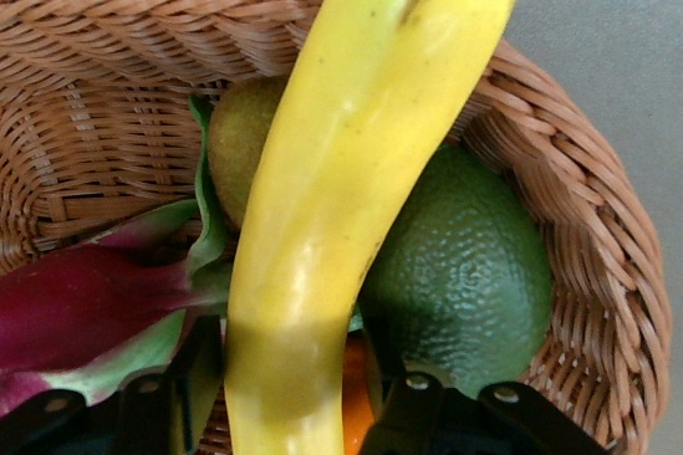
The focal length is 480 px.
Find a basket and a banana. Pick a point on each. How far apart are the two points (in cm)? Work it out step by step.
Basket: pixel (62, 73), depth ≈ 20.6 cm
Banana: pixel (418, 3), depth ≈ 9.9 cm
Difference across the image ≈ 13.2 cm
Depth difference = 20.6 − 9.9 = 10.7 cm
Total distance = √(difference across the image² + depth difference²) = √(13.2² + 10.7²) = 17.0 cm
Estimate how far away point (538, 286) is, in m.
0.14
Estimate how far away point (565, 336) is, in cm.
16.6
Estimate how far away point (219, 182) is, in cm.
17.6
